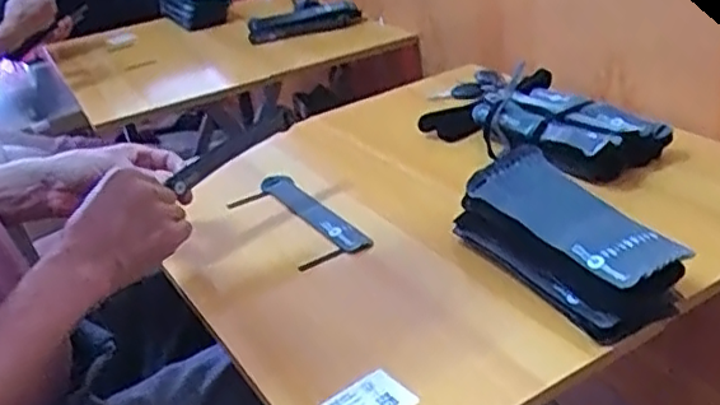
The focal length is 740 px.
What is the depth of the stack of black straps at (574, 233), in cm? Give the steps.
Opposite edges: (469, 178), (672, 314)
Real span: about 21.5 cm
Span in the image = sqrt((672 - 469)^2 + (314 - 178)^2) = 244 px
Distance = focal length * real span / span in the image = 740 * 21.5 / 244 = 65.2 cm
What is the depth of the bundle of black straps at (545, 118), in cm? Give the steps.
Opposite edges: (449, 91), (663, 150)
Real span: about 27.9 cm
Span in the image = sqrt((663 - 449)^2 + (150 - 91)^2) = 222 px
Distance = focal length * real span / span in the image = 740 * 27.9 / 222 = 93.0 cm
